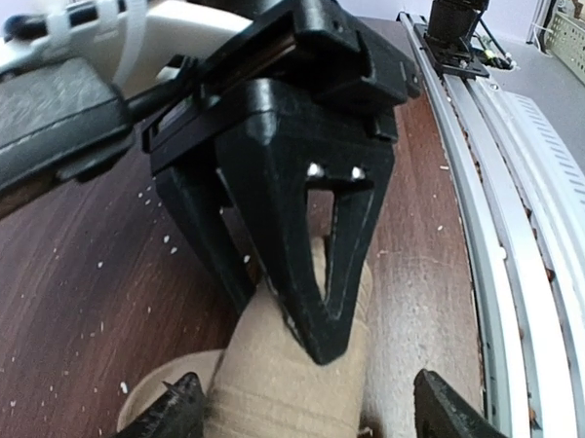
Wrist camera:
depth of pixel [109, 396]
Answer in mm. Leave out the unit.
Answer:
114
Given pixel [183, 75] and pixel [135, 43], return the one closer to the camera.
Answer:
pixel [135, 43]
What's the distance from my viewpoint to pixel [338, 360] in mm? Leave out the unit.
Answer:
102
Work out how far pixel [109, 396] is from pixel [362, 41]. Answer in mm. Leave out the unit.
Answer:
163
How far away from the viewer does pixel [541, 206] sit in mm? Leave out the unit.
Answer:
182
